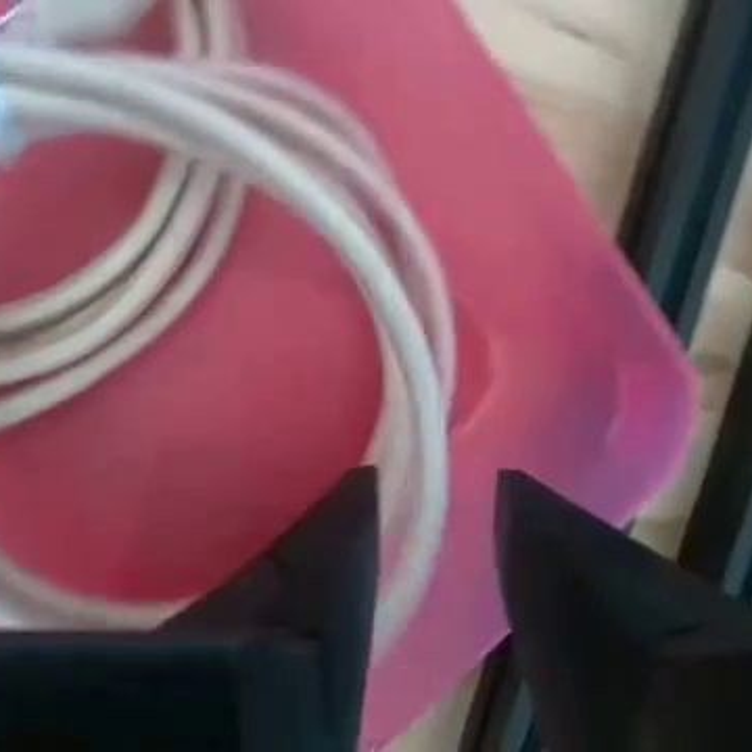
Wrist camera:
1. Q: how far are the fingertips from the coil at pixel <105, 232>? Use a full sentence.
The distance from the fingertips to the coil at pixel <105, 232> is 3.8 inches.
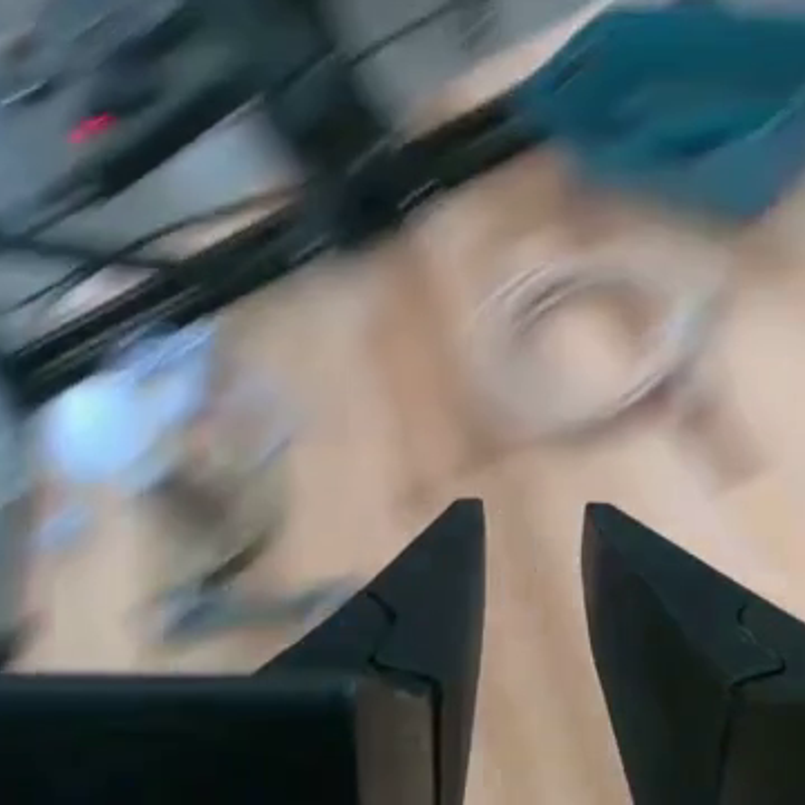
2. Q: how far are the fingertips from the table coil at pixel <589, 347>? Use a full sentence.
The distance from the fingertips to the table coil at pixel <589, 347> is 15.6 inches.
